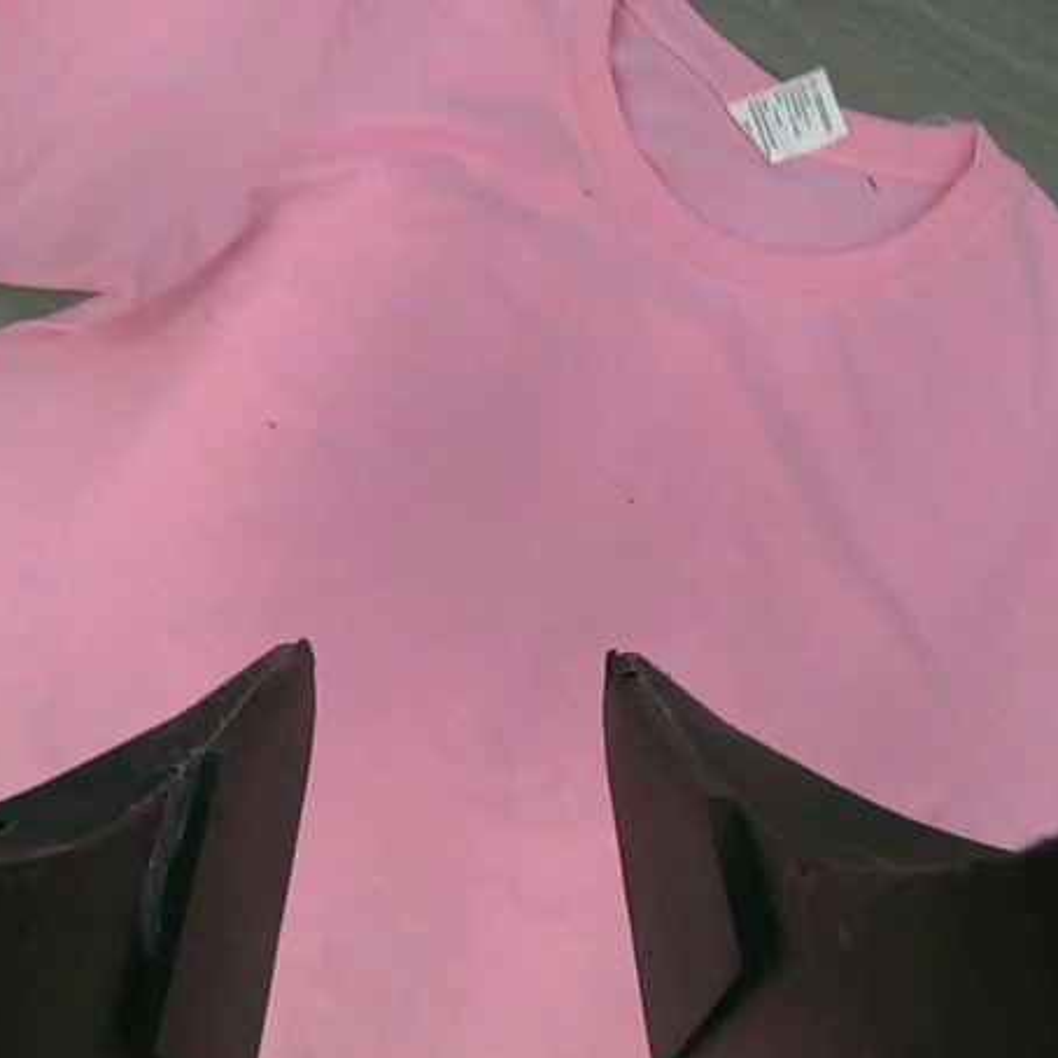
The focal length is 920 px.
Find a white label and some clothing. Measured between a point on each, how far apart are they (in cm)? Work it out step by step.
White label: at (795, 117), depth ≈ 37.8 cm
Clothing: at (469, 374), depth ≈ 39.0 cm
Offset in the image plane ≈ 17.2 cm
Depth offset = 39.0 − 37.8 = 1.2 cm
Distance = √(offset in the image plane² + depth offset²) = √(17.2² + 1.2²) = 17.2 cm
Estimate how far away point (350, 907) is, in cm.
37.7
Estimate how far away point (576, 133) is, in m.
0.390
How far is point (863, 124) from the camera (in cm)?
37.4
